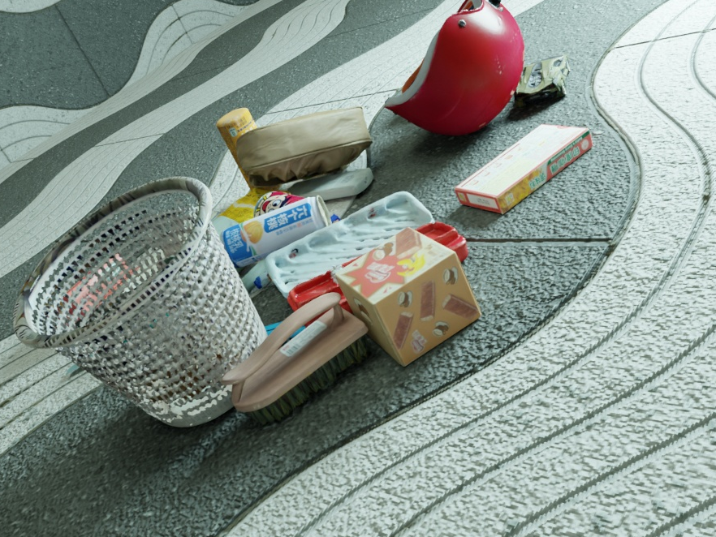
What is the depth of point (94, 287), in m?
1.099
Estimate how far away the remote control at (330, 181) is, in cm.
112.5
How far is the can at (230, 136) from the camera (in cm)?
122.7
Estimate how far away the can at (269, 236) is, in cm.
93.7
